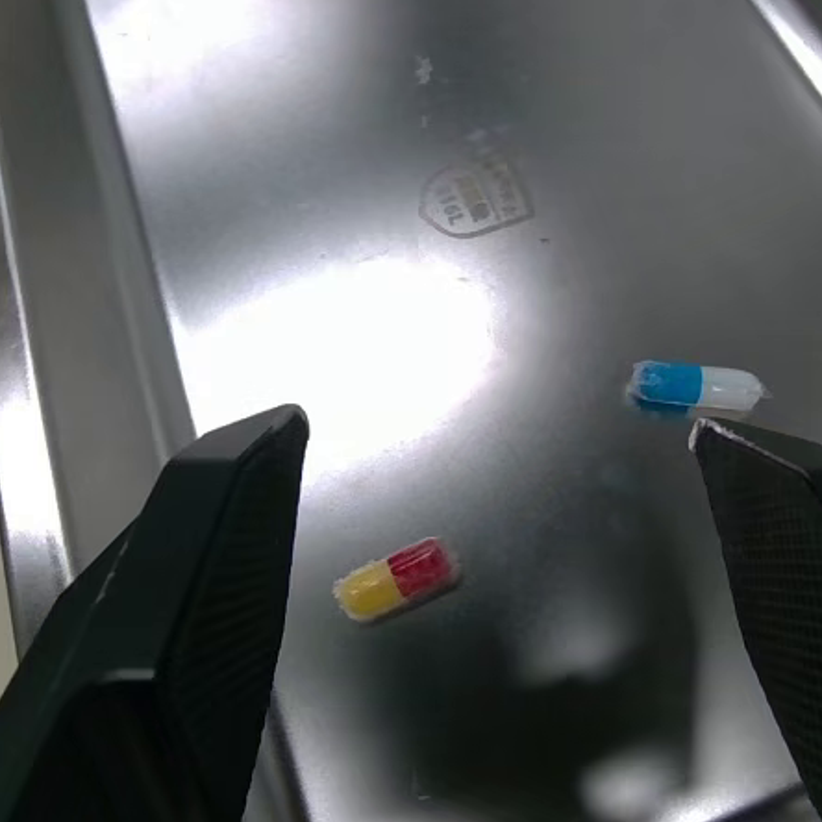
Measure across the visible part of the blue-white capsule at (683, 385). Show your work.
True size ≈ 2.6 cm
Opposite edges: (630, 381), (765, 392)
Apparent size = √((765 - 630)² + (392 - 381)²) = 135 px
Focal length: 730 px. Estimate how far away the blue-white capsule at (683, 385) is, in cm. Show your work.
Depth = focal length × true size / apparent size = 730 × 2.6 / 135 = 14.1 cm
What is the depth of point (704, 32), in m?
0.179
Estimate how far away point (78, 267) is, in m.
0.147
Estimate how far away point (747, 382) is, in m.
0.142
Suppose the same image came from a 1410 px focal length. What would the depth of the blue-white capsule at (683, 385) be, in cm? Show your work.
Depth = focal length × true size / apparent size = 1410 × 2.6 / 135 = 27.2 cm
